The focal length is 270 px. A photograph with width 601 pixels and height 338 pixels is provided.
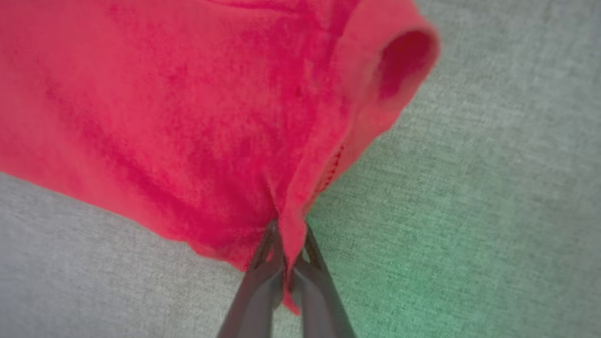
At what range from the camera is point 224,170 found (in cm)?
9.1

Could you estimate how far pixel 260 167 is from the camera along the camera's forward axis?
0.089 m

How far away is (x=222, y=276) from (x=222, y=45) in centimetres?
8.2

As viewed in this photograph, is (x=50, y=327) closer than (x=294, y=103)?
No

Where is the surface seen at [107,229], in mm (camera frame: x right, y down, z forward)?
(-78, 24, 104)

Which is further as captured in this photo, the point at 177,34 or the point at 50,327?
the point at 50,327

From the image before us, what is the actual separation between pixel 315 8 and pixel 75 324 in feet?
0.538

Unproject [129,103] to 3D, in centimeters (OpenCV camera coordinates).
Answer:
(-6.0, -2.3, 9.2)

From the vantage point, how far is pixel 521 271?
0.090 metres

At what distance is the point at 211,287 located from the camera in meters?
0.102

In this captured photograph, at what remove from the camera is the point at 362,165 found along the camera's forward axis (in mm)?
92

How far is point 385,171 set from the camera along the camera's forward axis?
0.301ft

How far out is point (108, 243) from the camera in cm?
10.5

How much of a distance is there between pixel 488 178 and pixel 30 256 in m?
0.187

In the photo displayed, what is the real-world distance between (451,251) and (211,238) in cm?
8.2

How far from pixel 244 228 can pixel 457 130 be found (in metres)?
0.076

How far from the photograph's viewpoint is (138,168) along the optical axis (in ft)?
0.309

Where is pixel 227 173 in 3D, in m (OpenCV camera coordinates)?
(-0.025, 0.001, 0.091)

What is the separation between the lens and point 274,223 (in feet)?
0.290

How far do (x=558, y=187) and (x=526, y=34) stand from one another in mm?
48
